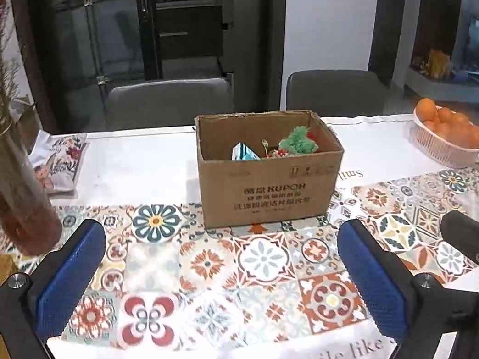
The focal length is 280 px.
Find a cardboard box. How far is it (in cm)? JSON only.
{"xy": [261, 190], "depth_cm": 44.5}
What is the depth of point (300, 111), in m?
0.540
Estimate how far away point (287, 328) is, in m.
0.330
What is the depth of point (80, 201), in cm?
54.7
